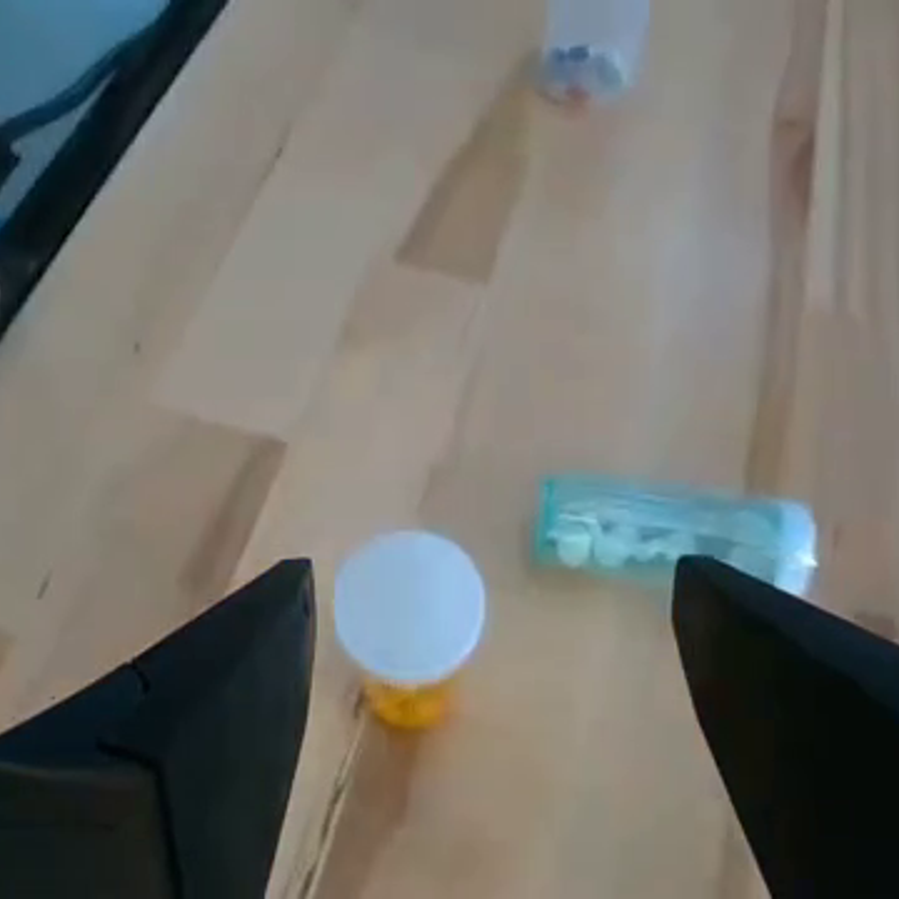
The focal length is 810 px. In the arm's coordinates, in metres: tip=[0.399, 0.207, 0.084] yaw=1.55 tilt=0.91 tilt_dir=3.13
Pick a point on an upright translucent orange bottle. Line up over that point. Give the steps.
Upright translucent orange bottle: at (413, 620)
Where the gripper would land: (481, 733)
Offset right in the picture ~ -0.014 m
Offset up in the picture ~ 0.006 m
Picture right, in the arm's axes = (cos(yaw), sin(yaw)) = (cos(1.55), sin(1.55)) = (0.021, 1.000)
Picture up, in the arm's axes = (-sin(yaw), cos(yaw)) = (-1.000, 0.021)
Move = offset right * picture right + offset up * picture up = -0.014 * (0.021, 1.000) + 0.006 * (-1.000, 0.021) = (-0.006, -0.014) m
New position = tip + move = (0.399, 0.207) + (-0.006, -0.014) = (0.393, 0.193) m
Length of the move = sqrt((-0.006)**2 + (-0.014)**2) = 0.015 m
Lined up before the move (within 0.02 m)? 0.015 < 0.02, so yes
